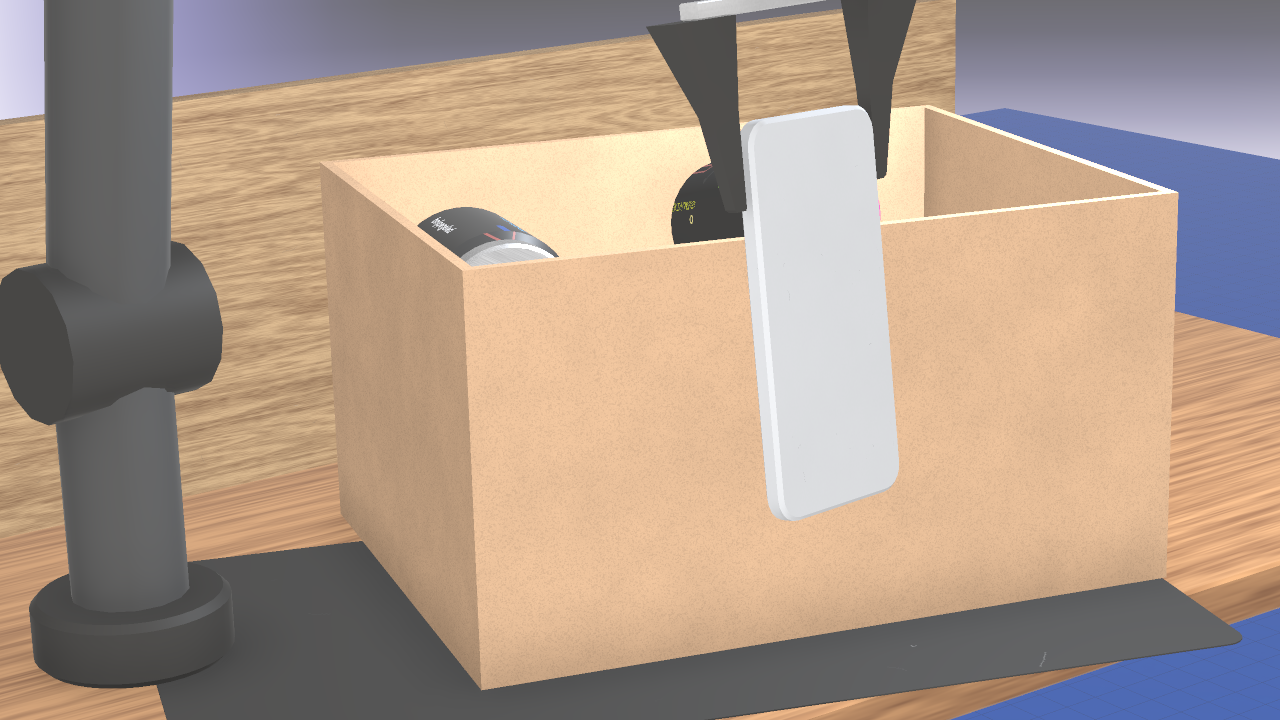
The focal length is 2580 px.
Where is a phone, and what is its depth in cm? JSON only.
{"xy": [818, 310], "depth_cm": 92.3}
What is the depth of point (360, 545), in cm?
152.9
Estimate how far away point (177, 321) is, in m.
1.309
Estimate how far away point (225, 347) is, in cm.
182.8
